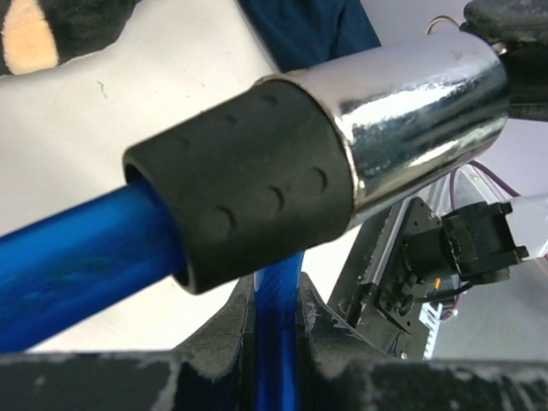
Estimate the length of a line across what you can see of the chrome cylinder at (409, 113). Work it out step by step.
True size ≈ 3.0 cm
Edges: (375, 49), (443, 174)
Size in pixels = sqrt((443 - 375)^2 + (174 - 49)^2) = 142 px
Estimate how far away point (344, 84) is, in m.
0.072
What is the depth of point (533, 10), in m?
0.071
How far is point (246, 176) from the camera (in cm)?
6.5
